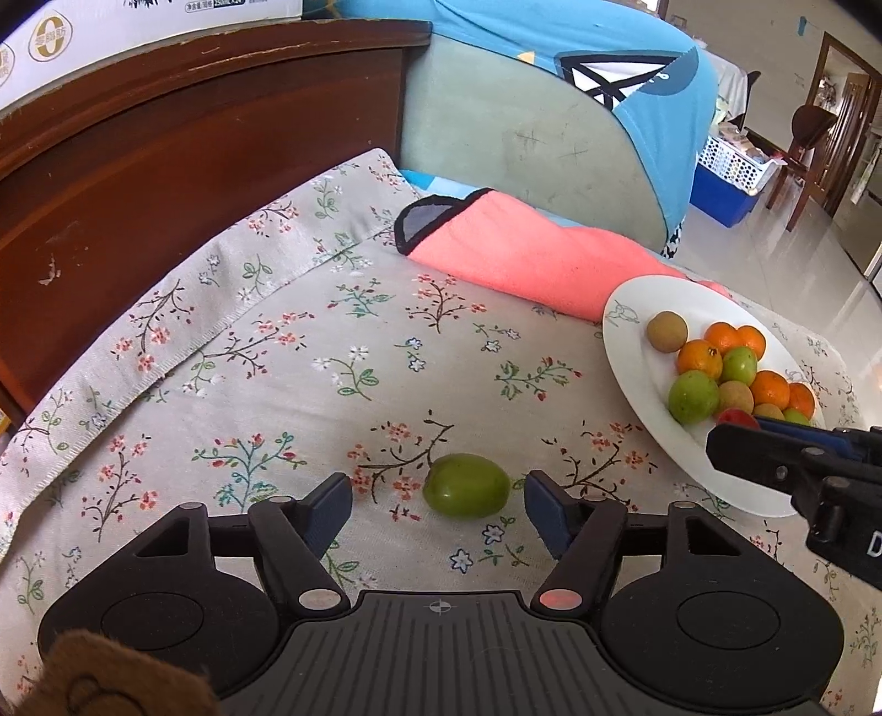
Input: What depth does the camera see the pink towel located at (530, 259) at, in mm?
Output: 275 mm
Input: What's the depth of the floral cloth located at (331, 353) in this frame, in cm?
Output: 22.6 cm
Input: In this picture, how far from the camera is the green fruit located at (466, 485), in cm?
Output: 15.8 cm
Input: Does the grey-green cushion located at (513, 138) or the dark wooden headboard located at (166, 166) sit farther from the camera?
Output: the grey-green cushion
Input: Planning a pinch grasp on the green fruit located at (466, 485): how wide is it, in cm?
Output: 3.5 cm
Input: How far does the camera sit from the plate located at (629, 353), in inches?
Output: 9.1 in
